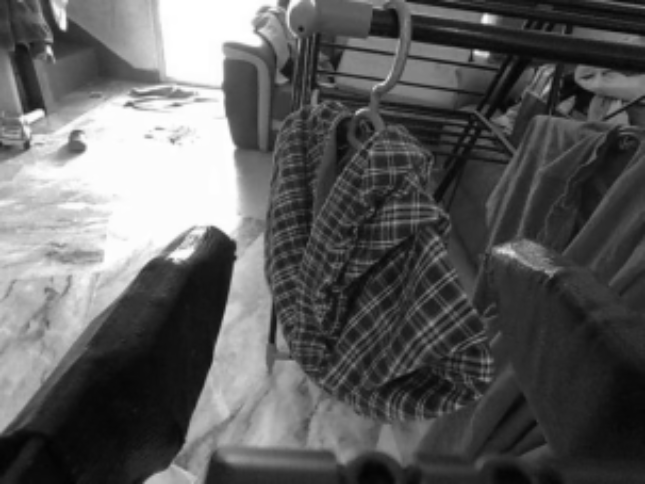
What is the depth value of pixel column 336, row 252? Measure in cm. ~33.5 centimeters
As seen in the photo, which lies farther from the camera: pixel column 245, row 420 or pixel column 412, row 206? pixel column 245, row 420
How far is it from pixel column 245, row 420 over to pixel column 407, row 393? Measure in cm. ~66.5 centimeters
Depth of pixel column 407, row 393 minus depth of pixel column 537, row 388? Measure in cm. ~23.9 centimeters
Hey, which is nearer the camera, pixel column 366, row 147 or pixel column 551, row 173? pixel column 366, row 147
